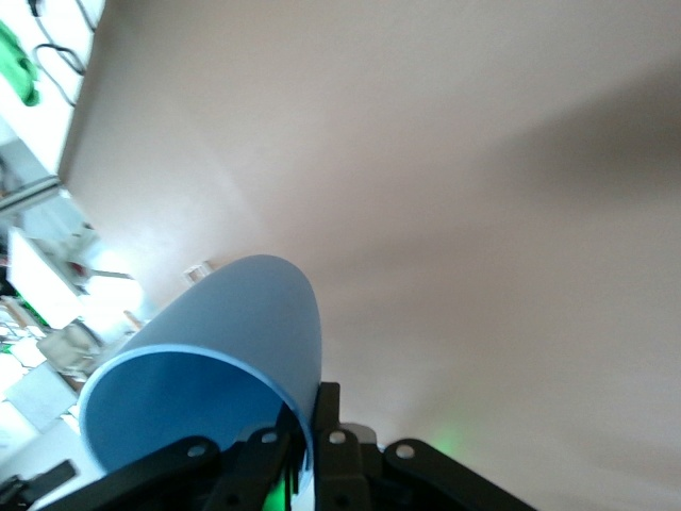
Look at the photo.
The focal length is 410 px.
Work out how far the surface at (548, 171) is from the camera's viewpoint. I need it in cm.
Roughly 35.9 centimeters.
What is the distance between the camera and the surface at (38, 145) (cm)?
Roughly 107.4 centimeters.
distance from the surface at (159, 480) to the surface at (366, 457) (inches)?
Roughly 2.1 inches.
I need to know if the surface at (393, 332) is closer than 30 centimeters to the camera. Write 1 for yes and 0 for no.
0
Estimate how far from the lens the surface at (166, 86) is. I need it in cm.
Roughly 62.1 centimeters.
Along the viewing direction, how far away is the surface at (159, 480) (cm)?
Roughly 9.8 centimeters.
